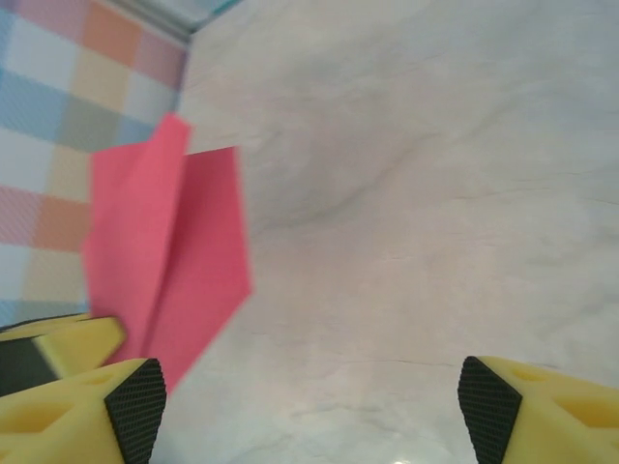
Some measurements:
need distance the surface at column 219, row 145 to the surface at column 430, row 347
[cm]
41.4
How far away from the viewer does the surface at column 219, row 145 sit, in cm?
55.7
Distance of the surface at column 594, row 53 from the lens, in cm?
23.6
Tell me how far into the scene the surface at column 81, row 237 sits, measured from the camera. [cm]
66.4
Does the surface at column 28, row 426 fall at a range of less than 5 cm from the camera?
no
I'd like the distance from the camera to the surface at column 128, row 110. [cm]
70.2
